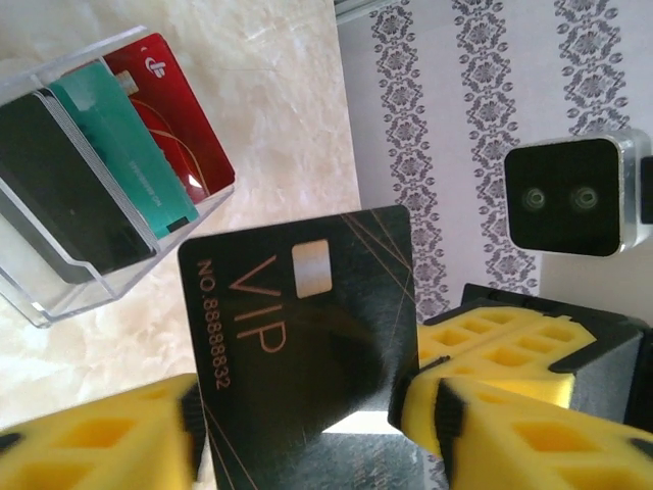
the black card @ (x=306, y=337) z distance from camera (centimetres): 8.6
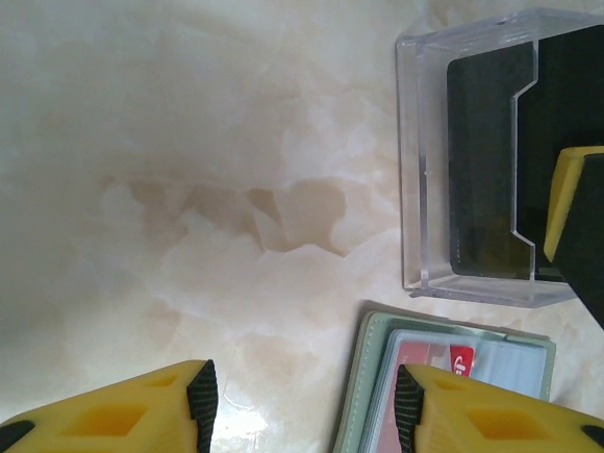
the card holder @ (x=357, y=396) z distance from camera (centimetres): 16.1
